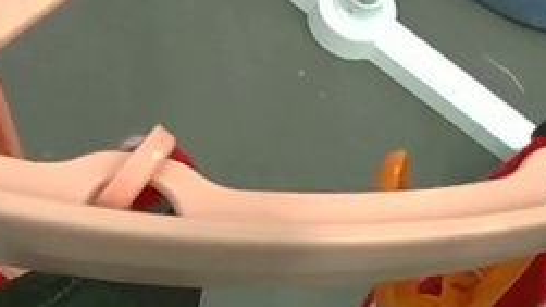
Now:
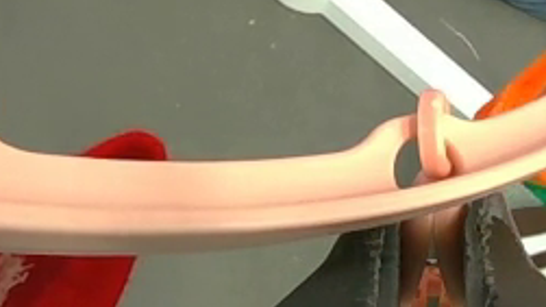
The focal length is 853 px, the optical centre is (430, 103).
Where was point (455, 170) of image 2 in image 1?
moved
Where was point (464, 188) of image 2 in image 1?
moved
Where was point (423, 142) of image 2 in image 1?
moved
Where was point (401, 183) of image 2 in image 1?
moved
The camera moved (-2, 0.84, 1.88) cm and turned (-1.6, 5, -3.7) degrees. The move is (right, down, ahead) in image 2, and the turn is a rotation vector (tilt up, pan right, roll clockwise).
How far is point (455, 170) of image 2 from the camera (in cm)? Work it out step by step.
Same point in image 1: it moved, so can't triangulate
Depth by eye ~ 12.2 cm
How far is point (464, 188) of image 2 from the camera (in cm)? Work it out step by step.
Same point in image 1: it moved, so can't triangulate
Depth by eye ~ 11.8 cm
